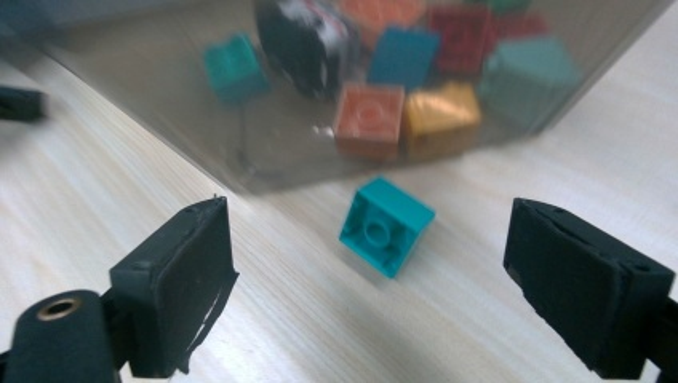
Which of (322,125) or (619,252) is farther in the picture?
(322,125)

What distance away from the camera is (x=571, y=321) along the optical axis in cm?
7.3

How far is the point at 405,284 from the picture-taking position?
6.46 inches

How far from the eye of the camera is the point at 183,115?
11.9 centimetres

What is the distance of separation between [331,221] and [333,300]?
4.1 cm

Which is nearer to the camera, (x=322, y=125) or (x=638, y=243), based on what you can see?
(x=322, y=125)

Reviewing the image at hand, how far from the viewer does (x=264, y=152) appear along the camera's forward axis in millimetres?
149

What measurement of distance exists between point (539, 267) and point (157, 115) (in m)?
0.122

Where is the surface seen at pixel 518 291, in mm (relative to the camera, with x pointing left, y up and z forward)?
(-82, -46, 157)

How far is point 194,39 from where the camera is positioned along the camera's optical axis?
86mm

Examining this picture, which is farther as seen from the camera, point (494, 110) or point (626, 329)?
point (494, 110)

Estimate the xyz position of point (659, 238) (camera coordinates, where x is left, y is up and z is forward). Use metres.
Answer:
(-0.149, -0.022, 0.160)

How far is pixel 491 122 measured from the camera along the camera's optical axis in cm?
16.4

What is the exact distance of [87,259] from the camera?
0.623 ft

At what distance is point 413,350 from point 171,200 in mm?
152

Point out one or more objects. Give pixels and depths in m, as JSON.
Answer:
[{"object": "small teal plastic building brick", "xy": [386, 224], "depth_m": 0.148}]

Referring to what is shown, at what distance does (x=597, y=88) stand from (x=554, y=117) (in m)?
0.053

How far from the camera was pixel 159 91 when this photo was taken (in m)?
0.106
